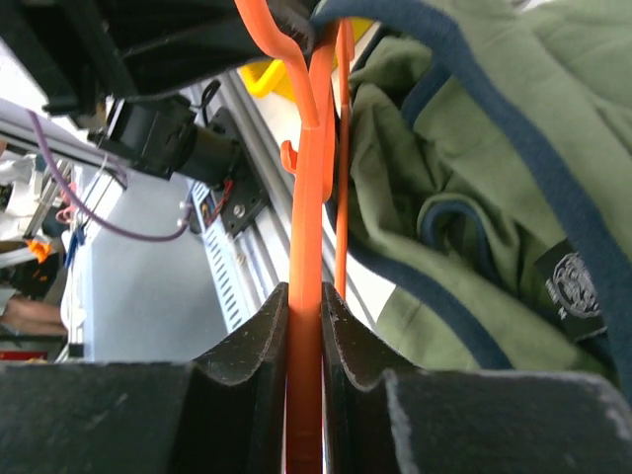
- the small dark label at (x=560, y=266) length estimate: 0.039 m.
